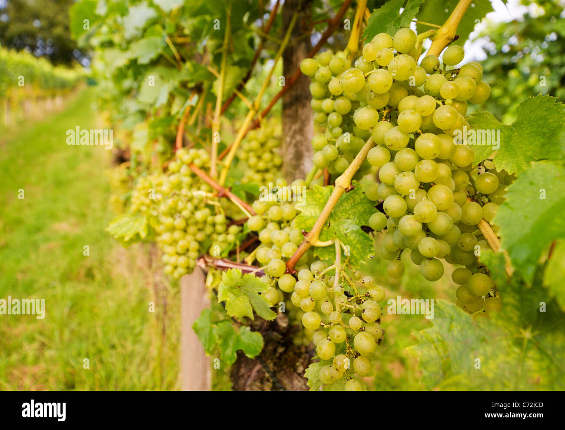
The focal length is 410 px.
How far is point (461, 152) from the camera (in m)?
0.216
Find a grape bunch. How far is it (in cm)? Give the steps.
Position in the image: (411, 152)
Opposite edges: (366, 44), (481, 308)
Size in the image = √((481 - 366)² + (308 - 44)²) = 288 px
True size ≈ 15.3 cm
Distance from the camera = focal length × true size / size in the image = 410 × 15.3 / 288 = 21.8 cm
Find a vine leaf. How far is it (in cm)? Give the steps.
Position in the image: (339, 221)
Opposite edges: (305, 191), (374, 254)
Size in the image = √((374 - 305)² + (254 - 191)²) = 93 px
True size ≈ 6.1 cm
Distance from the camera = focal length × true size / size in the image = 410 × 6.1 / 93 = 26.9 cm
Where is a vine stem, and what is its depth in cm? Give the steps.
Position in the image: (255, 105)
Opposite edges: (220, 184), (297, 13)
Size in the image = √((297 - 220)² + (184 - 13)²) = 188 px
True size ≈ 18.4 cm
Distance from the camera = focal length × true size / size in the image = 410 × 18.4 / 188 = 40.1 cm
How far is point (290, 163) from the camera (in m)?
0.427
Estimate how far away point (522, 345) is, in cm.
18.5
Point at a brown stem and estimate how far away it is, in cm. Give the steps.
Position in the image: (330, 205)
Opposite edges: (288, 271), (371, 137)
Size in the image = √((371 - 288)² + (271 - 137)²) = 158 px
True size ≈ 9.4 cm
Distance from the camera = focal length × true size / size in the image = 410 × 9.4 / 158 = 24.4 cm
